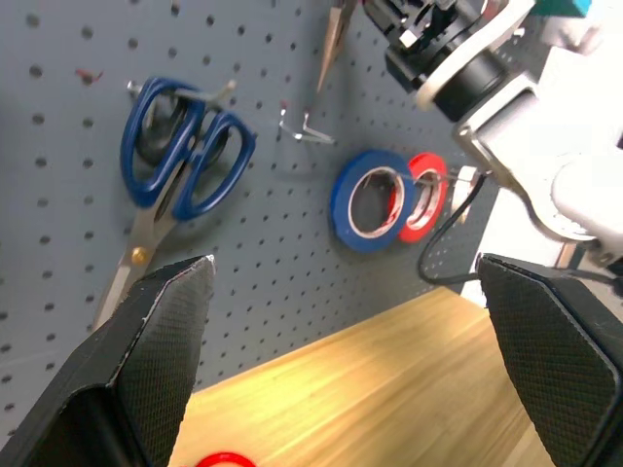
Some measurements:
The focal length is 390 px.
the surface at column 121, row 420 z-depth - 6 cm
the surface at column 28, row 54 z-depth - 21 cm
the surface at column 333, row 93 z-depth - 36 cm
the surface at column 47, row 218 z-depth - 25 cm
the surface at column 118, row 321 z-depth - 7 cm
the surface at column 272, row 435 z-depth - 36 cm
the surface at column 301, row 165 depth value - 37 cm
